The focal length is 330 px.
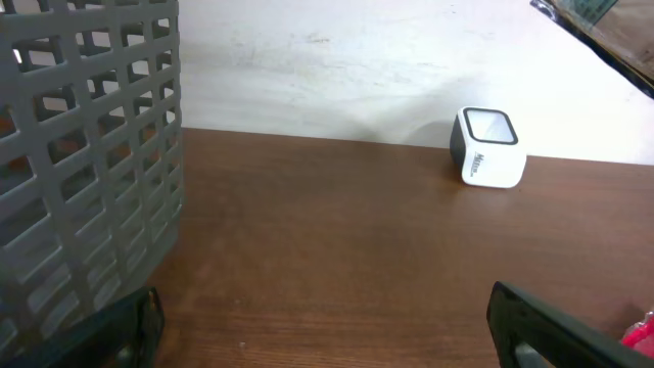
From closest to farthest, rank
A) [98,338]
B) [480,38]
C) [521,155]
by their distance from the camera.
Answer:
[98,338] < [521,155] < [480,38]

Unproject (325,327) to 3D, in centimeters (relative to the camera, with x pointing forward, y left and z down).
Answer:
(28.4, 0.2, 12.2)

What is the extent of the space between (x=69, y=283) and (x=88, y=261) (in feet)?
0.055

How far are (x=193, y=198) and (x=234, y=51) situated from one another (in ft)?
0.931

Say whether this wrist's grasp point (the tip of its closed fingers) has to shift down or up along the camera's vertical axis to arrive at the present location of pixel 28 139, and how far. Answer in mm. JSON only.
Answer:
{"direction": "up", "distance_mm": 54}

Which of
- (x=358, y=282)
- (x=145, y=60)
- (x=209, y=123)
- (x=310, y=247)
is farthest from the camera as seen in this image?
(x=209, y=123)

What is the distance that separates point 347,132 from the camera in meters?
0.632

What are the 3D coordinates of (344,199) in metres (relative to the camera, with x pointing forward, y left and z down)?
(0.456, -0.023, 0.020)

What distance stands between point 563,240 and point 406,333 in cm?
26.5

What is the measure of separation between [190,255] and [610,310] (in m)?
0.423

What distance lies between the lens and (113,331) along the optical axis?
0.245 ft

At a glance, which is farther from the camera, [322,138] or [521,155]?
[322,138]

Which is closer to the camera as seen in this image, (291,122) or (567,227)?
(567,227)

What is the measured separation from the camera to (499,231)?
0.417 meters

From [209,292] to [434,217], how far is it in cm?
28.6

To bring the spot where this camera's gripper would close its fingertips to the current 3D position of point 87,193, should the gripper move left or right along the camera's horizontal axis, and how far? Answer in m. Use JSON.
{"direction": "left", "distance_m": 0.141}

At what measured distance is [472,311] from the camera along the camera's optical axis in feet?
1.010

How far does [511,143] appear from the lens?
498 mm

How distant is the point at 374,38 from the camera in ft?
1.800

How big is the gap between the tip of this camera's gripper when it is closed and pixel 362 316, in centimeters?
21.9

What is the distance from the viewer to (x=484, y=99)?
0.589 meters

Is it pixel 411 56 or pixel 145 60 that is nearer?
pixel 145 60

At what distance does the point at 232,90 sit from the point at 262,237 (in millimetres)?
339

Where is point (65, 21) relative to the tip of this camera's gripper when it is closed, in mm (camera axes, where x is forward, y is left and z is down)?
(67, 128, -114)

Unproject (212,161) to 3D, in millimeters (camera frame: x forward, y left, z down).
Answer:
(526, 184, -38)

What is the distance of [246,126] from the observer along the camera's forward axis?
0.636m

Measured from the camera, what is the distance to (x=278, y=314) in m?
0.292
